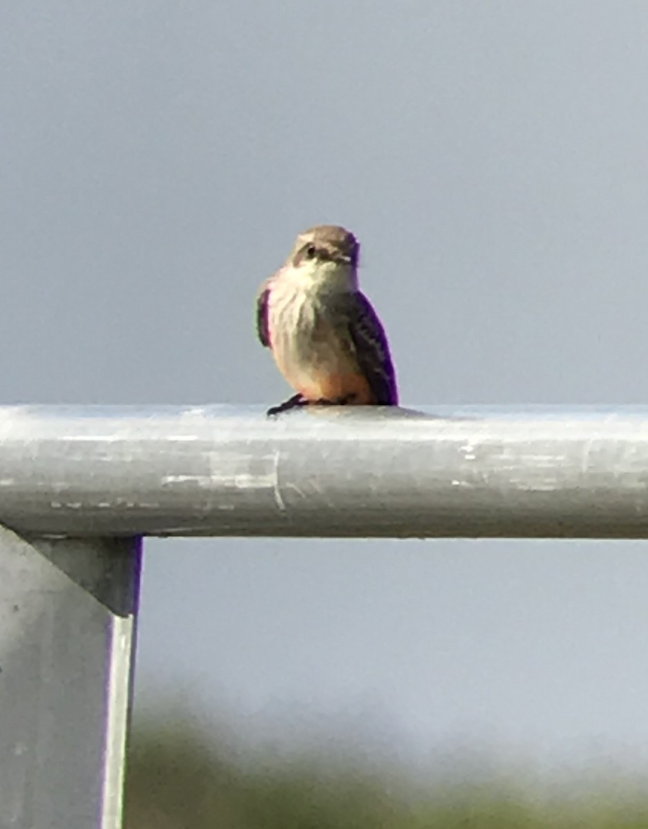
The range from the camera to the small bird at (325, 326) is 4 ft.
